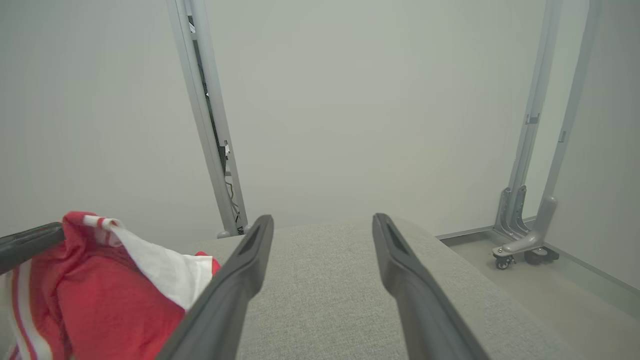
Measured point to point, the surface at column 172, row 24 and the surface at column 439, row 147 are 76.8 cm apart.
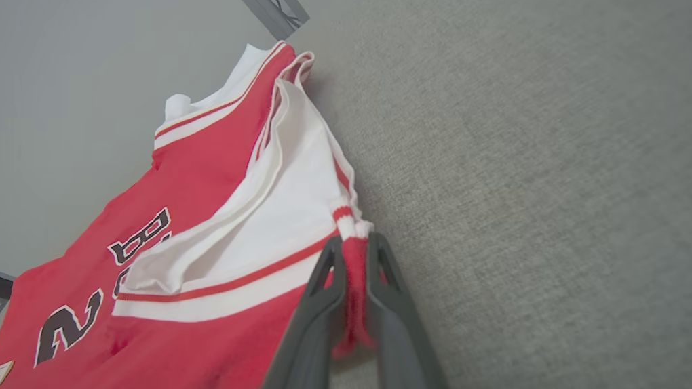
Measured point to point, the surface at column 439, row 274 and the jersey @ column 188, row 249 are 11.9 cm apart.
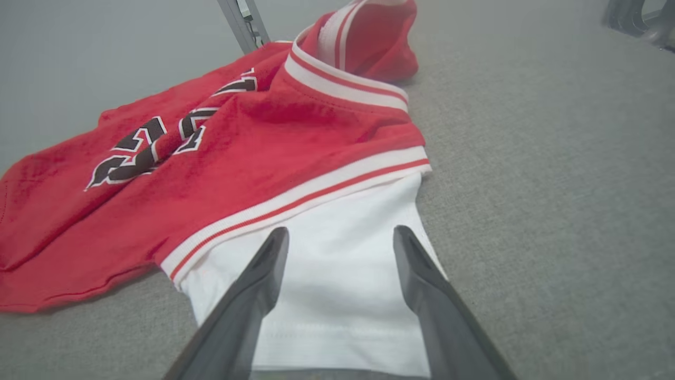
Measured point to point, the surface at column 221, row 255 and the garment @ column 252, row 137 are 8.2 cm apart.
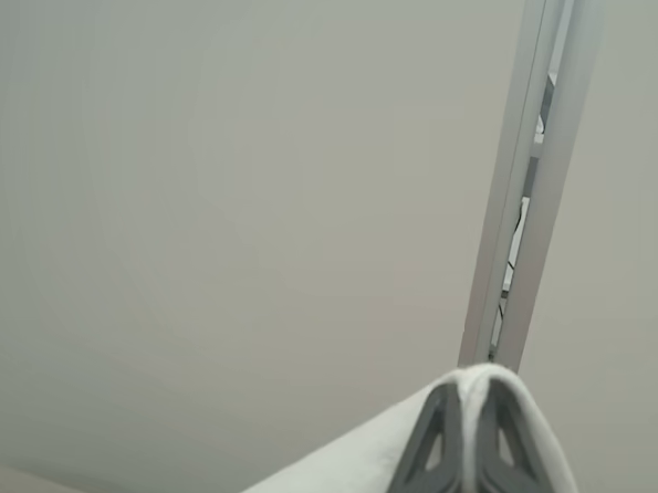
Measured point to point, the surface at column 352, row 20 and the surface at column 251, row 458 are 55.5 cm apart.
